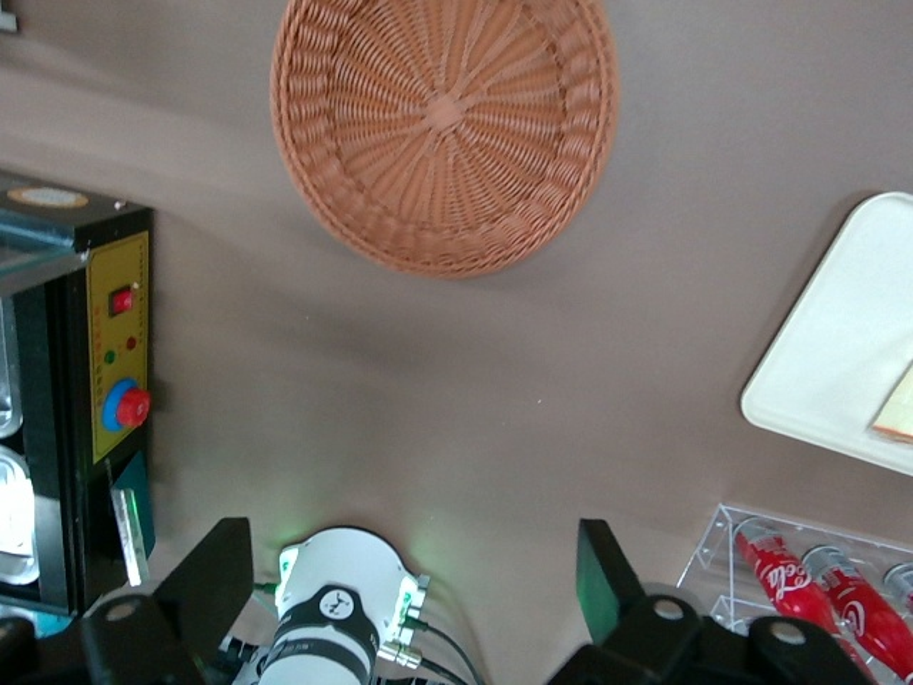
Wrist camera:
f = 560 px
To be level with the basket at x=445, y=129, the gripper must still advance 38.4 centimeters.
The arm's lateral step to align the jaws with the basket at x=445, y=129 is 0.1 centimeters to the right.
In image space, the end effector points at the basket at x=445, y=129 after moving up.
